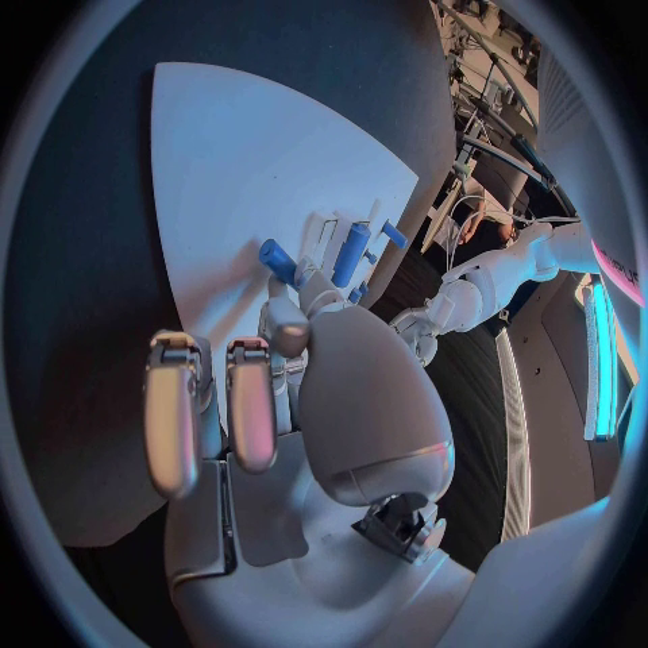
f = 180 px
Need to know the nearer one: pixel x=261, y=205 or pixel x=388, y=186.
Going with pixel x=261, y=205.
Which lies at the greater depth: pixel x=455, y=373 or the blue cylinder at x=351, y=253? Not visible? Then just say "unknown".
Pixel x=455, y=373 is the more distant one.
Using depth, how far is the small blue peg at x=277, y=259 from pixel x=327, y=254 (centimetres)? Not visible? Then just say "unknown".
approx 6.8 cm
